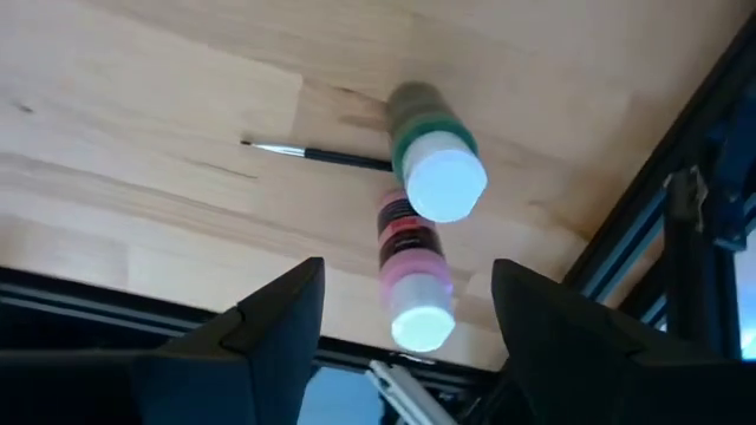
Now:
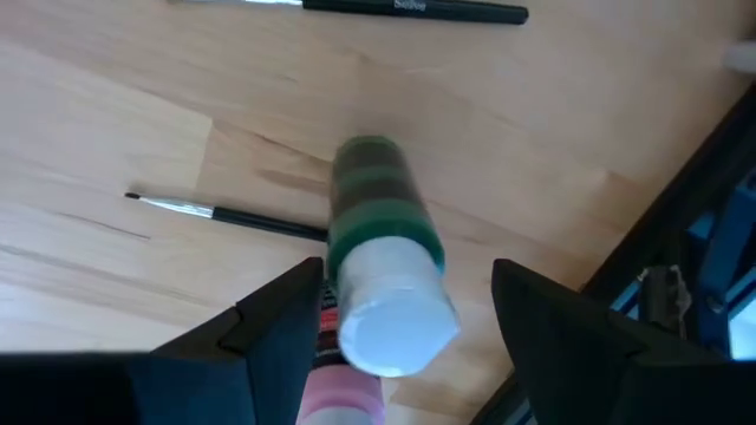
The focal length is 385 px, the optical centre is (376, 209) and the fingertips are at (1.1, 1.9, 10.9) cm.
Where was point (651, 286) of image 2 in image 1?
[675, 188]
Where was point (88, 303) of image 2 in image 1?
[211, 236]
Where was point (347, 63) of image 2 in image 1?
[403, 21]
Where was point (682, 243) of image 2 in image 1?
[700, 148]
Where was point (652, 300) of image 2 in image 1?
[676, 200]
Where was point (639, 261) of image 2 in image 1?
[664, 172]
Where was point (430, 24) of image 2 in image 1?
out of view
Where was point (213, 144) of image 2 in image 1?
[303, 98]
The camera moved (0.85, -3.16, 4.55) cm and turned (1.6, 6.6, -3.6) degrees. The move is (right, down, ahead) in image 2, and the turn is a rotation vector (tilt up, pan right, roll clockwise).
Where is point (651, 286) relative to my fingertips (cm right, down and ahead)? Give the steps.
In image 1: (675, 188)
Lens distortion: small
Corrected for the turn = (675, 188) rotated by (-1.6, -6.6, 3.6) degrees = (610, 216)
Parallax in y = 216 − 286 = -70 px
Pixels from centre = 216 − 209 = 7 px
Depth = (focal length × move down − pixels from centre × move ahead) / parallax = (385 × (-3.16) − 7 × 4.55) / (-70) = (-1216.6 − 31.85) / (-70) = -1248.45 / (-70) = 17.8 cm
Right of the camera = (x − centre x) × depth / focal length = (651 − 376) × 17.8 / 385 = 12.7 cm
Down from the camera = (y − centre y) × depth / focal length = (286 − 209) × 17.8 / 385 = 3.6 cm
From the fingertips = (right, down, depth) − fingertips = (12.7, 3.6, 17.8) − (1.1, 1.9, 10.9) = (11.6, 1.7, 6.9) cm
Between the fingers? no
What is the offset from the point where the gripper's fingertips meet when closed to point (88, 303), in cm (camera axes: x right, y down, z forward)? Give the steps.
In image 1: (211, 236)
Lens distortion: small
Corrected for the turn = (211, 236) rotated by (-1.6, -6.6, 3.6) degrees = (153, 236)
Parallax in y = 236 − 303 = -67 px
Pixels from centre = 236 − 209 = 27 px
Depth = (focal length × move down − pixels from centre × move ahead) / parallax = (385 × (-3.16) − 27 × 4.55) / (-67) = (-1216.6 − 122.85) / (-67) = -1339.45 / (-67) = 20.0 cm
Right of the camera ≈ -15.2 cm
Down from the camera ≈ 5.0 cm
From the fingertips = (right, down, depth) − fingertips = (-15.2, 5.0, 20.0) − (1.1, 1.9, 10.9) = (-16.3, 3.1, 9.1) cm
Between the fingers? no
